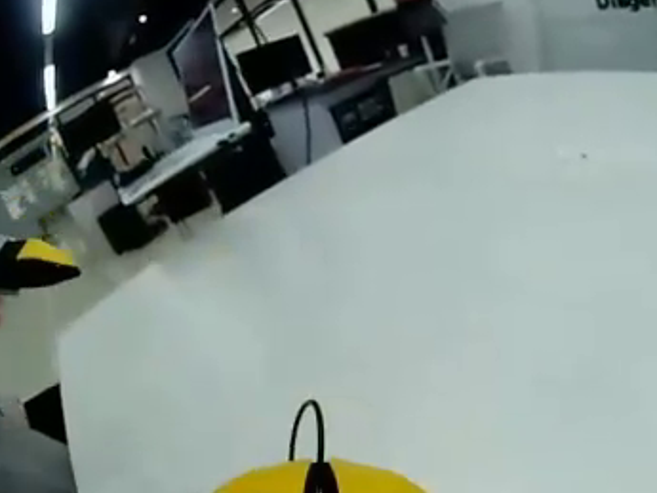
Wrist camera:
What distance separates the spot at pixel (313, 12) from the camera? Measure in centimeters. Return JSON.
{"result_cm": 365.7}
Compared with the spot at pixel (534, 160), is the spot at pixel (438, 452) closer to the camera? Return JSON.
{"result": true}
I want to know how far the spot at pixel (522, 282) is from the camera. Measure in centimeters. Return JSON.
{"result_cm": 26.5}
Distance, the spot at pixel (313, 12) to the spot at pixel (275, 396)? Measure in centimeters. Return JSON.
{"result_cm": 423.4}
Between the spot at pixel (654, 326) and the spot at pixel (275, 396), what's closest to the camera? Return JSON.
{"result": "spot at pixel (654, 326)"}
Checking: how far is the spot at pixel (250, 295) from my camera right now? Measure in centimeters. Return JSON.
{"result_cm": 38.5}
